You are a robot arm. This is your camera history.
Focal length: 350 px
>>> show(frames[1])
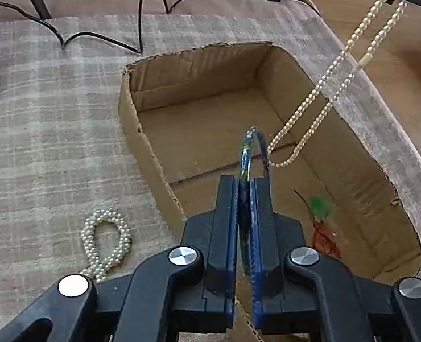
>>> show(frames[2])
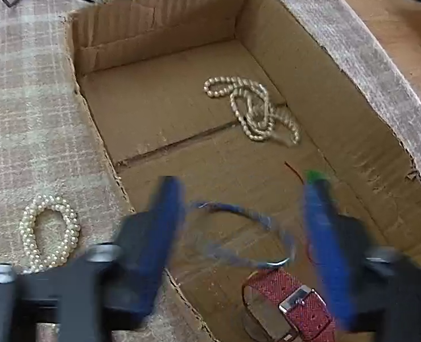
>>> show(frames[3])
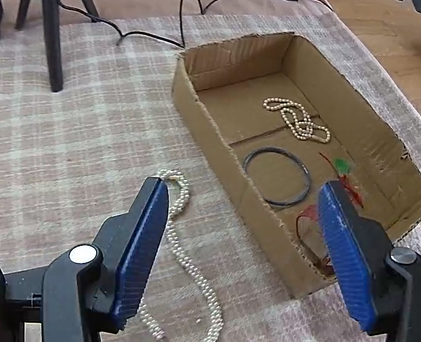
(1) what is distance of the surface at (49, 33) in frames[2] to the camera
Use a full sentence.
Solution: From the look of it, the surface at (49, 33) in frames[2] is 26.3 centimetres from the camera.
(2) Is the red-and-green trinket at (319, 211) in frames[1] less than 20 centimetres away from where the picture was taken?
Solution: No
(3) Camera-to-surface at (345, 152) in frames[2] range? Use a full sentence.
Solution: From where the picture was taken, the surface at (345, 152) in frames[2] is about 25.8 centimetres away.
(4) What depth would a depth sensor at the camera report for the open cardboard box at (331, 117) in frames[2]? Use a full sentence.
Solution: The open cardboard box at (331, 117) in frames[2] lies at roughly 25.8 centimetres from the camera.
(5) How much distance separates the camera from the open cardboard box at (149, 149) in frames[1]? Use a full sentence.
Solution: The open cardboard box at (149, 149) in frames[1] has a depth from the camera of 23.8 centimetres.
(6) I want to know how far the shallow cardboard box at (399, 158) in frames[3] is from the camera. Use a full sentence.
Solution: From the look of it, the shallow cardboard box at (399, 158) in frames[3] is 33.5 centimetres from the camera.
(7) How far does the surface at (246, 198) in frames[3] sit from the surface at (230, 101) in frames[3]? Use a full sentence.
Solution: Between the surface at (230, 101) in frames[3] and the surface at (246, 198) in frames[3], the distance is 14.3 centimetres.
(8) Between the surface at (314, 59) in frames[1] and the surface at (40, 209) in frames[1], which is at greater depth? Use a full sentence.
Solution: Of the surface at (314, 59) in frames[1] and the surface at (40, 209) in frames[1], the more remote from the camera is the surface at (314, 59) in frames[1].
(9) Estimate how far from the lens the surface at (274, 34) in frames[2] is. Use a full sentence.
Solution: The z-distance from the camera to the surface at (274, 34) in frames[2] is 27.0 centimetres.
